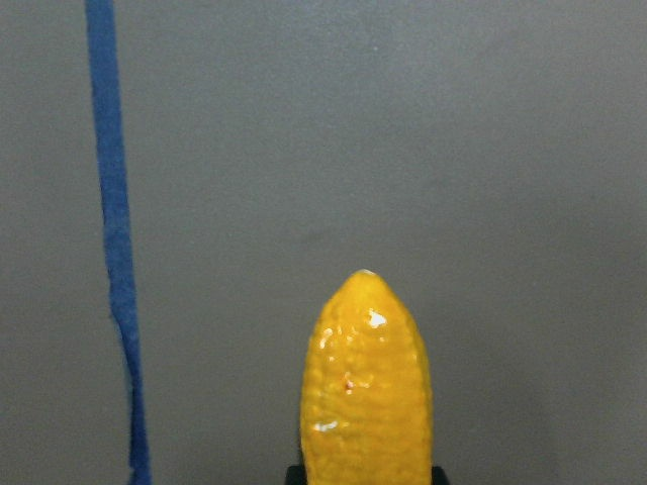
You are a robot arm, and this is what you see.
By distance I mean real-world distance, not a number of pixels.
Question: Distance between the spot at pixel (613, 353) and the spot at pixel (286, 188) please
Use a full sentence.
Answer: The direct distance between the spot at pixel (613, 353) and the spot at pixel (286, 188) works out to 13.6 centimeters.

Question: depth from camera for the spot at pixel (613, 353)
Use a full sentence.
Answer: The camera sees the spot at pixel (613, 353) at a depth of 17.4 centimeters.

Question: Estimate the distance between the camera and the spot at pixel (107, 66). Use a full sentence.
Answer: The camera sees the spot at pixel (107, 66) at a depth of 16.5 centimeters.

